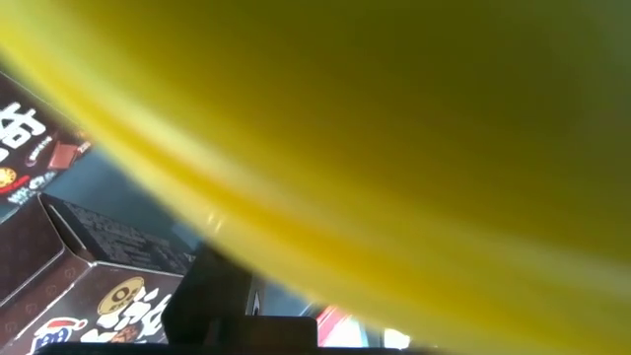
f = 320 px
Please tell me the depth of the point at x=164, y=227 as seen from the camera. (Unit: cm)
25.5cm
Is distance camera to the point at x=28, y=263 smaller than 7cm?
No
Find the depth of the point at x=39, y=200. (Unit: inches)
4.9in
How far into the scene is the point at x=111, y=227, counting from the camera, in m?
0.155m
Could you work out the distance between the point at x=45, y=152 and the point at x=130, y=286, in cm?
16.2cm
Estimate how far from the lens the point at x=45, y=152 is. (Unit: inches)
9.2in
